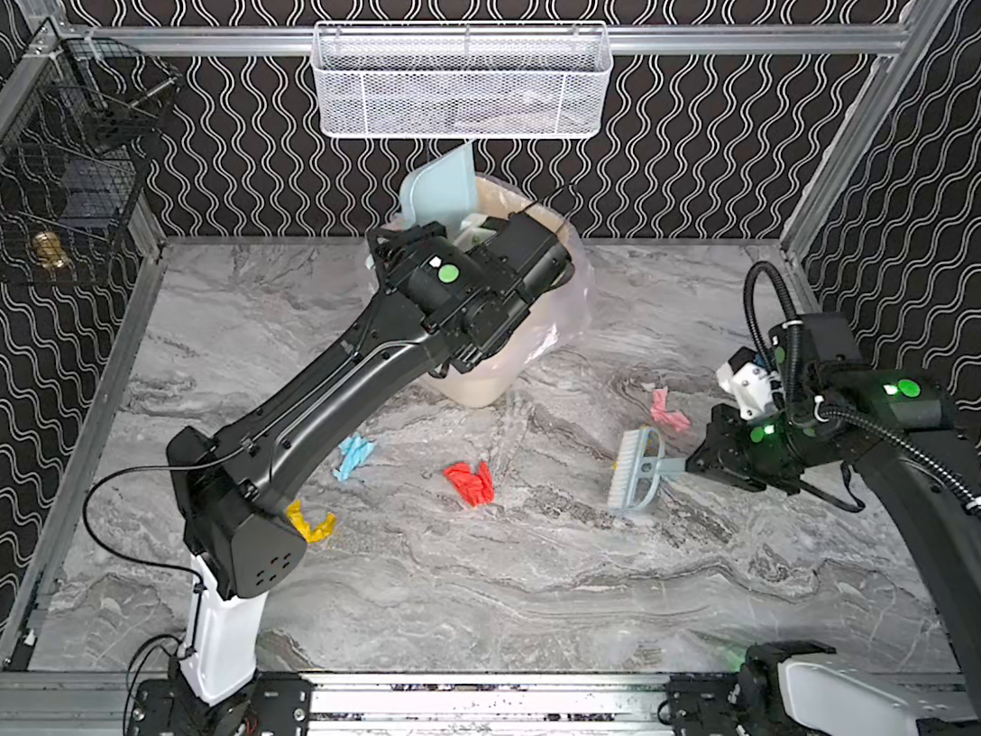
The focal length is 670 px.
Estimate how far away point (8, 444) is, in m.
0.860
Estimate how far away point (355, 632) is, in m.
0.818
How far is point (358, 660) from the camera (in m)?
0.800
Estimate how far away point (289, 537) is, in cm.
49.7
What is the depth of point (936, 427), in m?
0.502
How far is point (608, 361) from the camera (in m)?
1.069
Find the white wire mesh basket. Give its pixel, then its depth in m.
(494, 80), 1.039 m
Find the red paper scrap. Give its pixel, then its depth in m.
(475, 485), 0.911 m
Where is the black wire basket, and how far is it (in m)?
(54, 184), 0.941 m
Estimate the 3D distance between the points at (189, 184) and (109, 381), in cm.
36.2
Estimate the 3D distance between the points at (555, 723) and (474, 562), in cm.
19.9
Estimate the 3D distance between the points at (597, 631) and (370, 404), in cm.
51.4
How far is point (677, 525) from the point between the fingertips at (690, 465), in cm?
19.0
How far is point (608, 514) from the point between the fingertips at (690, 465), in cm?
19.4
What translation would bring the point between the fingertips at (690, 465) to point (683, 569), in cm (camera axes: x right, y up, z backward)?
3.4, -16.0, -11.6
